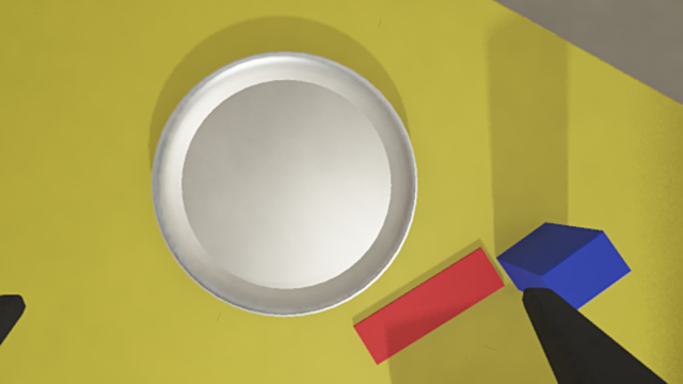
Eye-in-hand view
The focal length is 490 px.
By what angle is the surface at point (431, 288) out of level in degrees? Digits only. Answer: 0
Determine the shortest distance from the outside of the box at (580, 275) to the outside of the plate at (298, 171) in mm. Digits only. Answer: 65
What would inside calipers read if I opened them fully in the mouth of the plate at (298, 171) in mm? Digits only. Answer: 174
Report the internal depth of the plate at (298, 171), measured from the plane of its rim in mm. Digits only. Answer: 11
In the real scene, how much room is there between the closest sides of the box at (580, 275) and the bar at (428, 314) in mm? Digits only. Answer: 5
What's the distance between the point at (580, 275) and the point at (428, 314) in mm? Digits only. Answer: 106
